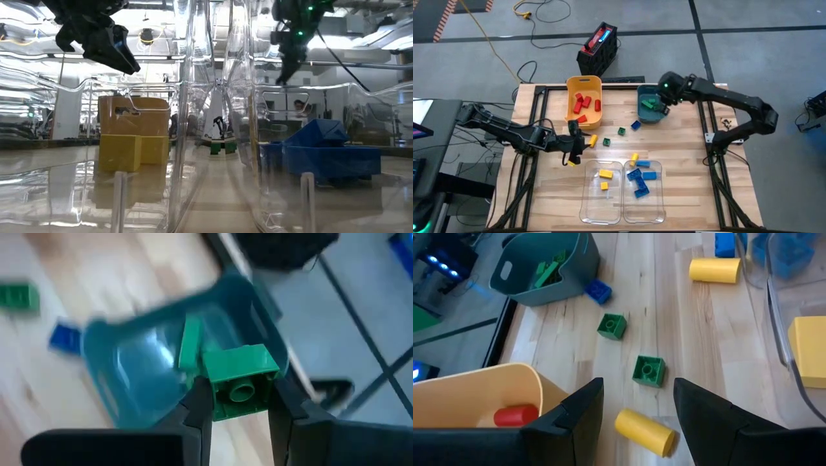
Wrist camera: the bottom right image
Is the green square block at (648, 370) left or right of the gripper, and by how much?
Right: 0.024 m.
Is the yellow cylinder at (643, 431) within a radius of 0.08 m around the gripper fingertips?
No.
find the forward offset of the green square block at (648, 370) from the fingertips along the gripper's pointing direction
Around 0.143 m.
